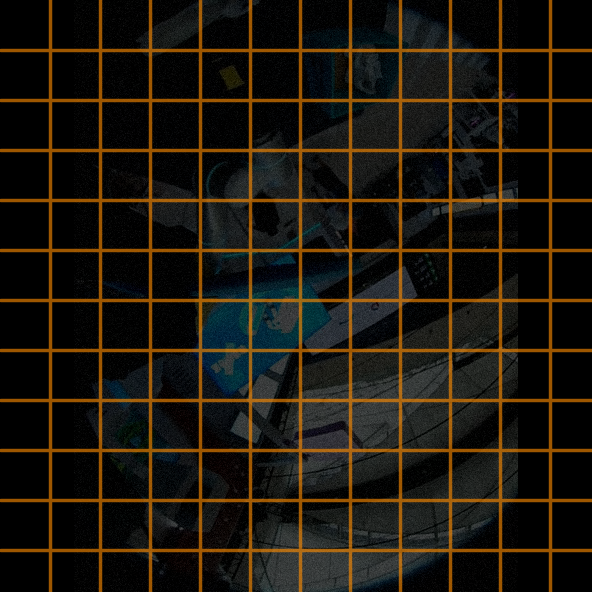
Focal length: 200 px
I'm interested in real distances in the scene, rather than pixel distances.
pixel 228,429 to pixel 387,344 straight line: 498 centimeters.
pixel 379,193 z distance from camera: 571 centimeters.
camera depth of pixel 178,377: 213 centimeters.
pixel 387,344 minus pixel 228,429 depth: 320 centimeters.
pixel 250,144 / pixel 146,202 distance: 170 centimeters.
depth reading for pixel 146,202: 130 centimeters.
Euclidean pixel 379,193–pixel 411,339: 497 centimeters.
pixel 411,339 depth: 497 centimeters.
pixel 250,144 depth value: 31 centimeters.
